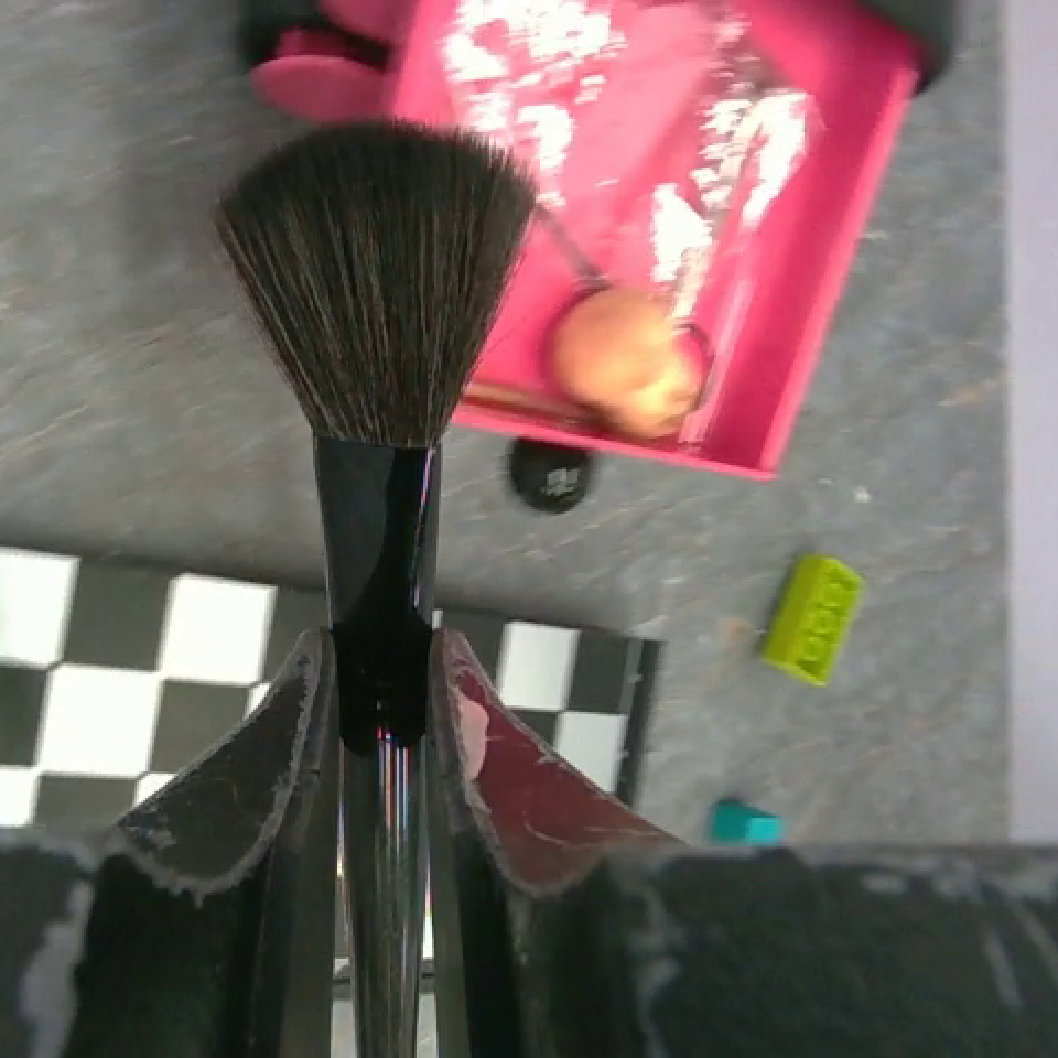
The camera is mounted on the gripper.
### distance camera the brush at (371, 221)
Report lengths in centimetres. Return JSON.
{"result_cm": 10.7}

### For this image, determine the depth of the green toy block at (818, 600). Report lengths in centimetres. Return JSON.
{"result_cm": 51.6}

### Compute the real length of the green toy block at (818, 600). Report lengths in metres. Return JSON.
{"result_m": 0.066}

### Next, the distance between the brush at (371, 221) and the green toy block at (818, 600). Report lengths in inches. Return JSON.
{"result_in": 18.7}

